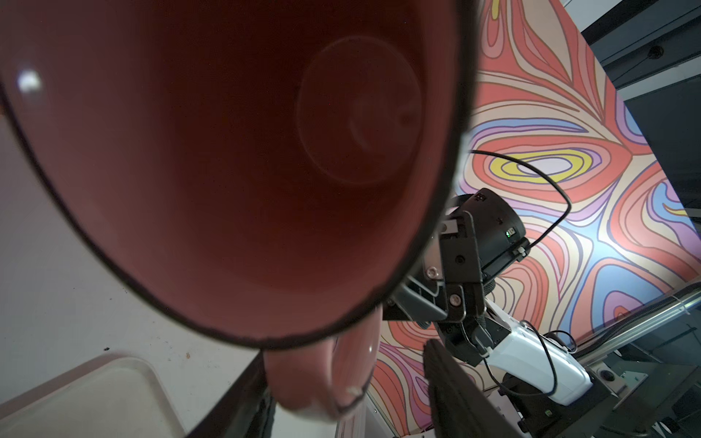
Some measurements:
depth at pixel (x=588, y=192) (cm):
61
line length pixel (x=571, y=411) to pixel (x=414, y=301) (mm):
386
